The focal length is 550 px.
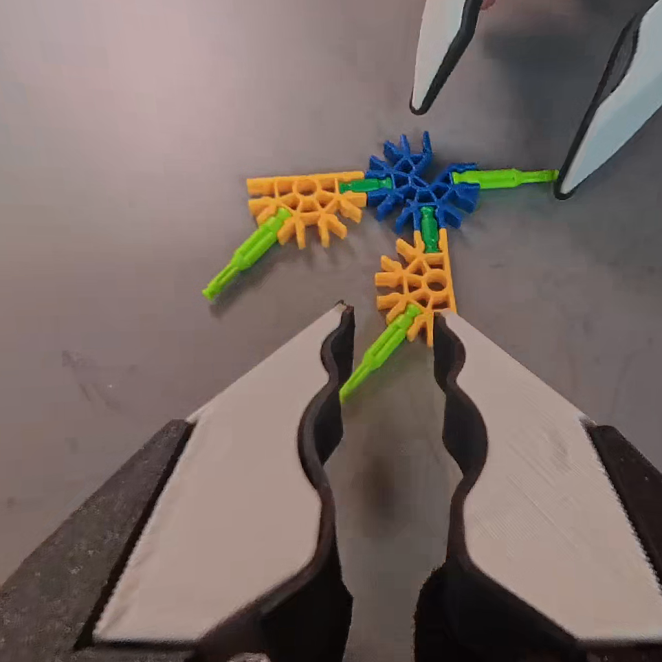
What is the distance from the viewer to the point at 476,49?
0.693ft

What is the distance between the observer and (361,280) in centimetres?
17.9

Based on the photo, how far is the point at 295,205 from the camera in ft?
0.613

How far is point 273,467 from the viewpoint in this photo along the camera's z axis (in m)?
0.087

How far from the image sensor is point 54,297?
181mm

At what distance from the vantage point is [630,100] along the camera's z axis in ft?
0.505

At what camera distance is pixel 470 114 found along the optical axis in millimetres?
201

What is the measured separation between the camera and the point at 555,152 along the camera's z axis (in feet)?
0.634

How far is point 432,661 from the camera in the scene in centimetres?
13.7
